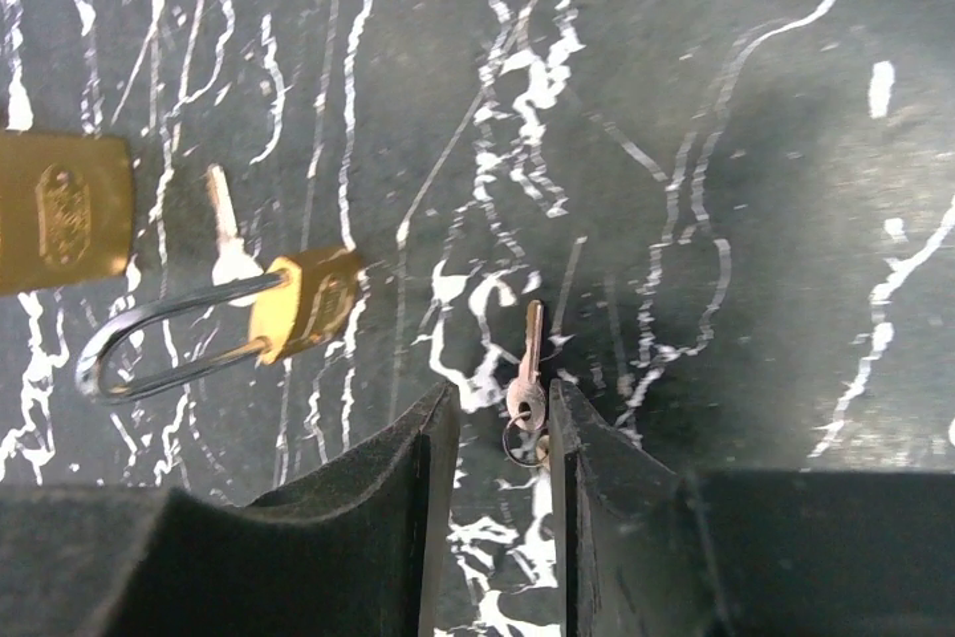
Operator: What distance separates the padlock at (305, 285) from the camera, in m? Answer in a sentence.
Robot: Relative to the camera, the padlock at (305, 285) sits at a depth of 0.146 m.
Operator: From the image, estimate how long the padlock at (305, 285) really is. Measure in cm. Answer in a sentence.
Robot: End to end, the padlock at (305, 285) spans about 7.1 cm.
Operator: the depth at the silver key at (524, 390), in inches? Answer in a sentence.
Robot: From where the picture was taken, the silver key at (524, 390) is about 6.1 in away.
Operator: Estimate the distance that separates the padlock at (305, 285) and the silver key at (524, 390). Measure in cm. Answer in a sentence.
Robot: A string stretched from the padlock at (305, 285) to the silver key at (524, 390) would measure 6.3 cm.
